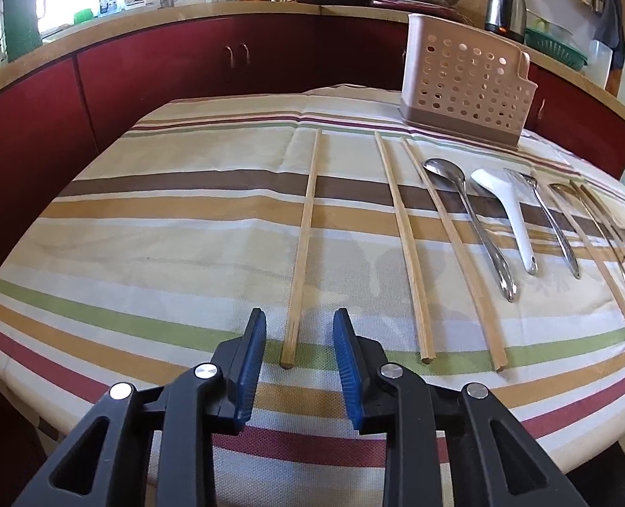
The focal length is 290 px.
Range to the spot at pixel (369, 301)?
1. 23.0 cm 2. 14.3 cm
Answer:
2
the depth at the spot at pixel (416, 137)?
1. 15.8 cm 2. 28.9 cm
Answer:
2
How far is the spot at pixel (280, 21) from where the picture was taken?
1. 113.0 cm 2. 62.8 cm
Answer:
2
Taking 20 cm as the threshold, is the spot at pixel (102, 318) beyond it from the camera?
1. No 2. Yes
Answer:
1
